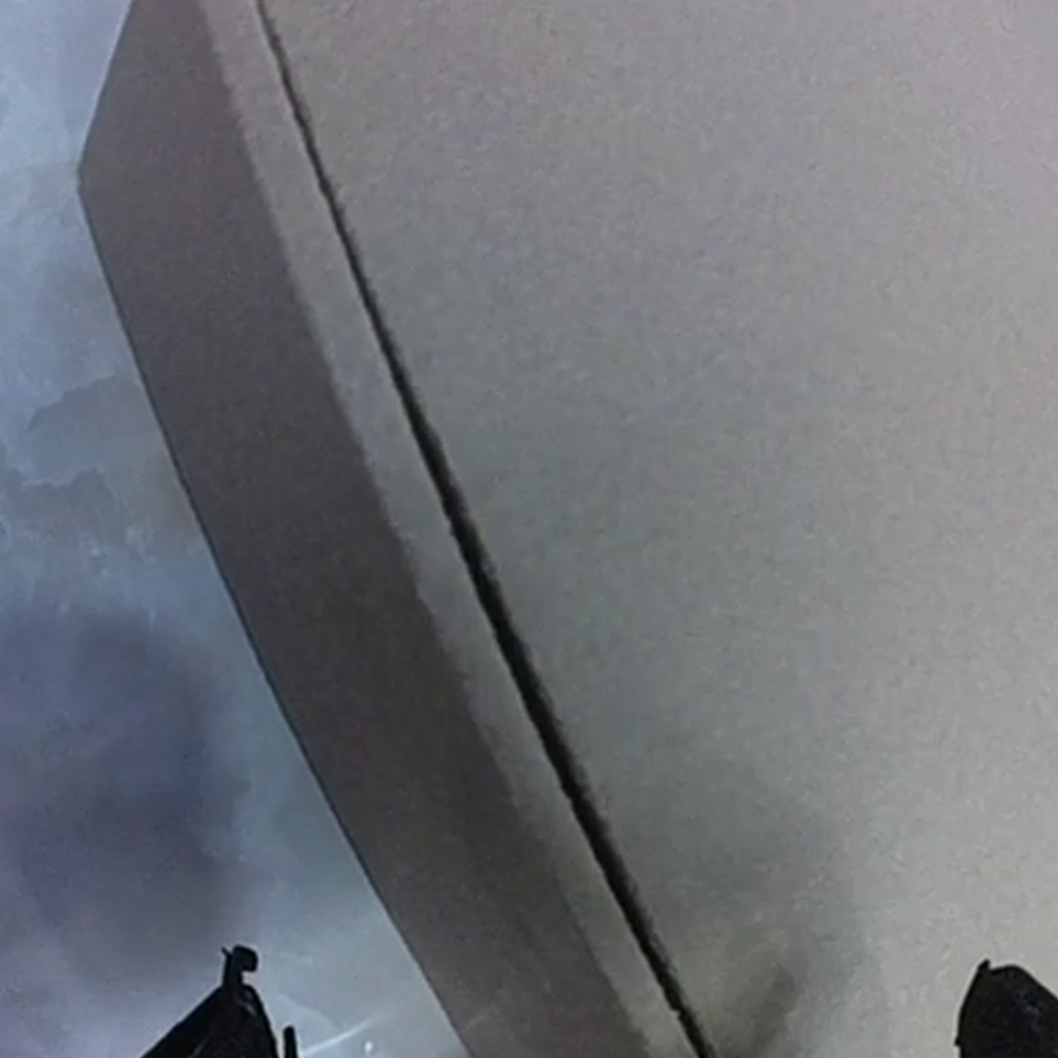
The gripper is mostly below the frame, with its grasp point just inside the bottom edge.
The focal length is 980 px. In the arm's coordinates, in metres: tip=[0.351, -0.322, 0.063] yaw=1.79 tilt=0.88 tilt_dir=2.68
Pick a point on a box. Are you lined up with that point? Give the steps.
Box: at (676, 323)
Where the gripper would land if it went straight down: (621, 1031)
Offset right in the image ≈ 0.002 m
Offset up in the image ≈ 0.073 m
Image right, in the arm's axes = (cos(yaw), sin(yaw)) = (cos(1.79), sin(1.79)) = (-0.217, 0.976)
Image up, in the arm's axes = (-sin(yaw), cos(yaw)) = (-0.976, -0.217)
Move = offset right × image right + offset up × image up = 0.002 × (-0.217, 0.976) + 0.073 × (-0.976, -0.217) = (-0.072, -0.014) m
New position = tip + move = (0.351, -0.322) + (-0.072, -0.014) = (0.279, -0.336) m
Length of the move = √((-0.072)² + (-0.014)²) = 0.073 m
Lined up (within 0.02 m)? 0.073 ≥ 0.02, so no
